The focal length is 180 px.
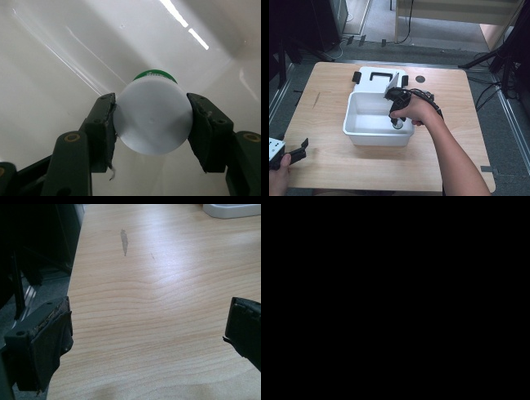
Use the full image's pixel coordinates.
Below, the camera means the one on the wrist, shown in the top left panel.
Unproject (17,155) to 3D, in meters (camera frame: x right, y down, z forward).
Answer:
(-0.065, 0.033, 0.104)

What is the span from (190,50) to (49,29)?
0.154 metres

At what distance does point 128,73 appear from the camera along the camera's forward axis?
0.646 ft

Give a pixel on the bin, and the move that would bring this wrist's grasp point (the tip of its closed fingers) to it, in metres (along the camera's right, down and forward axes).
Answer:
[46,61], offset (-0.102, -0.045, 0.079)

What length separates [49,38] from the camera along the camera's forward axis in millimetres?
200

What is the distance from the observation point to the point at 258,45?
0.509 feet

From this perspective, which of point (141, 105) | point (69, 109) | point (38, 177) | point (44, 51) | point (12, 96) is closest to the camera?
point (38, 177)

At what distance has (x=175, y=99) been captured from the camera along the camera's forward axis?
0.086 meters

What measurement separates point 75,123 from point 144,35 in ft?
0.361

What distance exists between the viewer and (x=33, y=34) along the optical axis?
201 mm

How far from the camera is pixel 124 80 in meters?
0.200

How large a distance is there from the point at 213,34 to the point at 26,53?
0.612 ft

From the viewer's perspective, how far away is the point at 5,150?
101mm

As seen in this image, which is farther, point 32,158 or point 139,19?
point 139,19

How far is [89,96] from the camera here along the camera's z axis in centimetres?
20.1

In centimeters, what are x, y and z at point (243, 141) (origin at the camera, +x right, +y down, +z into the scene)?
(4.2, 1.6, 6.4)

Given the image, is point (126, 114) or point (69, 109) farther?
point (69, 109)

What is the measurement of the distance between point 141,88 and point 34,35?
174 millimetres
